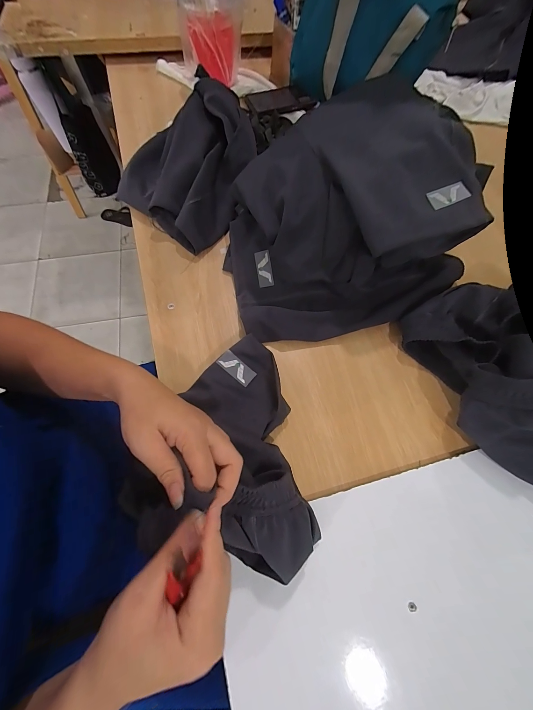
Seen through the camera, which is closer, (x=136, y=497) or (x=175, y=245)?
(x=136, y=497)

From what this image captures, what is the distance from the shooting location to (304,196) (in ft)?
1.19

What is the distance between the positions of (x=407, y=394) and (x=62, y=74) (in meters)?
1.45

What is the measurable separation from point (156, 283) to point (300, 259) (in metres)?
0.25

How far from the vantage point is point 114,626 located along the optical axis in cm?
16.6

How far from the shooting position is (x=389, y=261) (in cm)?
36.5

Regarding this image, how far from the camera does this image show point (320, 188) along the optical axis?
14.41 inches

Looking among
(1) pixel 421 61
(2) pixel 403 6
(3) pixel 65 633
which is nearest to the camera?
(3) pixel 65 633

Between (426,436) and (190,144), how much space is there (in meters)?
0.62

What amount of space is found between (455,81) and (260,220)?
28.93 inches

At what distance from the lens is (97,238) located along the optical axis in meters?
1.55

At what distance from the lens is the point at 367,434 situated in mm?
387

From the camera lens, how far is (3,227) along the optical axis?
1.50 m

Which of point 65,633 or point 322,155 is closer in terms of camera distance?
point 65,633

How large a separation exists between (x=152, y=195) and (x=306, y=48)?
333 mm

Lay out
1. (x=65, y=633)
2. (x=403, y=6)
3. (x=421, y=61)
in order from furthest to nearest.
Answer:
(x=421, y=61) → (x=403, y=6) → (x=65, y=633)

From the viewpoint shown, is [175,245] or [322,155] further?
[175,245]

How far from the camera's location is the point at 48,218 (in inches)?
61.74

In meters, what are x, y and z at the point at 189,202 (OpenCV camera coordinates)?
(-0.134, -0.264, 0.475)

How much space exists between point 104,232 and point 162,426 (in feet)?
5.63

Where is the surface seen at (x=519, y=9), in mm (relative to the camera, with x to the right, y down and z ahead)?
(684, -934, 740)

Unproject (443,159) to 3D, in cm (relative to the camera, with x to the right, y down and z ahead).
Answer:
(23.2, -25.6, 35.9)

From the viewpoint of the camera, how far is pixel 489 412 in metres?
0.33
